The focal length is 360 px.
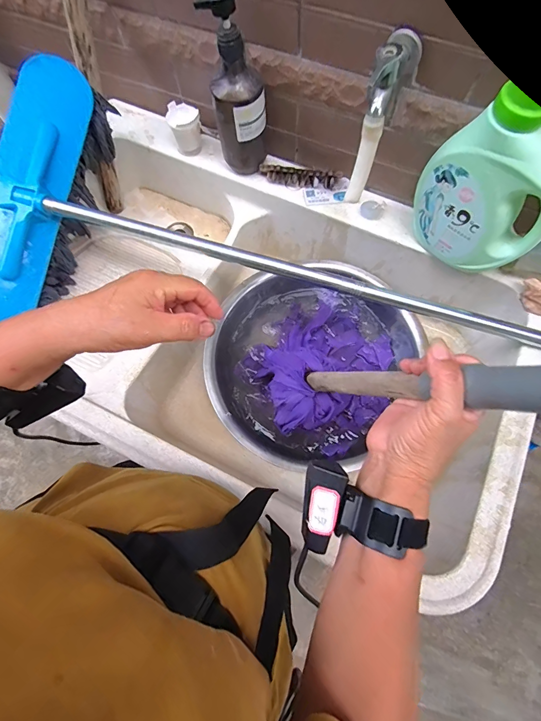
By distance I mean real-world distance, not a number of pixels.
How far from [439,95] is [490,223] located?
7.39 inches

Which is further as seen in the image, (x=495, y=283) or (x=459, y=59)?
(x=495, y=283)

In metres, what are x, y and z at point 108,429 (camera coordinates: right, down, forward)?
(-0.238, 0.102, 0.524)

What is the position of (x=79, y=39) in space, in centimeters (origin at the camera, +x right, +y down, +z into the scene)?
(-30.7, -51.7, 57.4)

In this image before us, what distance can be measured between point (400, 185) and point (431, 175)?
6.27 inches

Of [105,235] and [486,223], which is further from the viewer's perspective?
[105,235]

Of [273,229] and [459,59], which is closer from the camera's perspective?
[459,59]

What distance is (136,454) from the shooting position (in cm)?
51.4

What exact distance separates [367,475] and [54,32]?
984mm

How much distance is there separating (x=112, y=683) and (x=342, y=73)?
689 mm

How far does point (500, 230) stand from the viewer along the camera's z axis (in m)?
0.52

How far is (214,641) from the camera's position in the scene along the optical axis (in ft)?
0.70

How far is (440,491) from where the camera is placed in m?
0.59

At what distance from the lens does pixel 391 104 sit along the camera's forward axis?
528mm

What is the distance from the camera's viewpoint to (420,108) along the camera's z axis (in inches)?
20.06

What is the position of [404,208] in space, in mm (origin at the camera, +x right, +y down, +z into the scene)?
(247, -280, 656)

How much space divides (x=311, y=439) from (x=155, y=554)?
1.489ft

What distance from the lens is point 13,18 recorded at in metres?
0.70

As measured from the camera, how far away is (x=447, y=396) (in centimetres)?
26.1

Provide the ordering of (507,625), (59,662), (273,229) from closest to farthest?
(59,662), (273,229), (507,625)

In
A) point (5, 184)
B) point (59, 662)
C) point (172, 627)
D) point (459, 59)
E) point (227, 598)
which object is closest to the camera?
point (59, 662)

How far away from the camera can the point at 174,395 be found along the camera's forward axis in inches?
28.71

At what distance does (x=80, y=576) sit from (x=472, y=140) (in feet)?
1.97
